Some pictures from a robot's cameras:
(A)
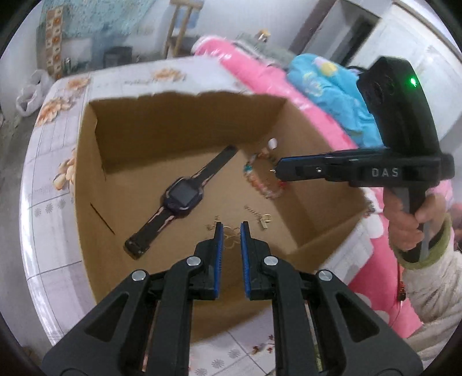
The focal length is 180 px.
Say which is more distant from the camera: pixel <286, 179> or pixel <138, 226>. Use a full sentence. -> Of pixel <286, 179> and pixel <138, 226>, the one with the larger depth is pixel <138, 226>.
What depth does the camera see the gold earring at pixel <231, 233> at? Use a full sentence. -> Relative to the camera, the gold earring at pixel <231, 233> sits at a depth of 22.8cm.
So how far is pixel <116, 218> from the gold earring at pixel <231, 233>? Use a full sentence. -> The vector from pixel <116, 218> to the gold earring at pixel <231, 233> has a length of 15.0cm.
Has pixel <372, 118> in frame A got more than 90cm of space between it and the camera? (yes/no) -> no
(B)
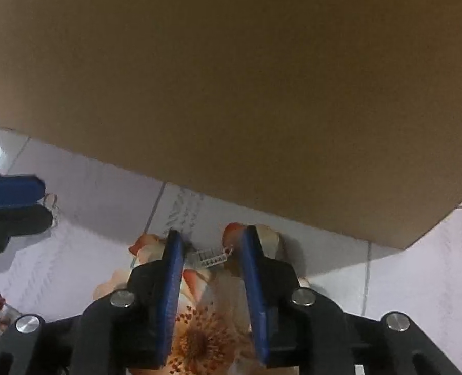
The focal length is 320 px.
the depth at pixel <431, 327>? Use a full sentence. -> Looking through the camera, pixel <431, 327> is about 10.7cm away.
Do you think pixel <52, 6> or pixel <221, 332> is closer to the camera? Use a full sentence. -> Of pixel <52, 6> and pixel <221, 332>, the one in front from the camera's view is pixel <52, 6>.
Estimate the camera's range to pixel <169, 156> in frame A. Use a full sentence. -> The depth of pixel <169, 156> in frame A is 25.5cm.
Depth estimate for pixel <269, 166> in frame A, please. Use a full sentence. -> Relative to the camera, pixel <269, 166> in frame A sits at a depth of 31.9cm.
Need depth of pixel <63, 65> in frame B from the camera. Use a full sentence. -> Along the camera's viewing axis, pixel <63, 65> in frame B is 9.1cm out.
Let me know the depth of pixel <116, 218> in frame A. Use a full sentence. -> The distance from the camera to pixel <116, 218> in frame A is 18.2cm.
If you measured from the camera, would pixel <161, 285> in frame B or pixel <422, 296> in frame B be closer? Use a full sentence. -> Weighing pixel <161, 285> in frame B against pixel <422, 296> in frame B for camera distance, the nearer is pixel <161, 285> in frame B.
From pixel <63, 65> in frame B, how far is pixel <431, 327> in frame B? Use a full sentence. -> The distance from pixel <63, 65> in frame B to pixel <431, 327> in frame B is 17.8cm.
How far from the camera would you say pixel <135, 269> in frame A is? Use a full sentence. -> In camera coordinates, pixel <135, 269> in frame A has a depth of 16.1cm.
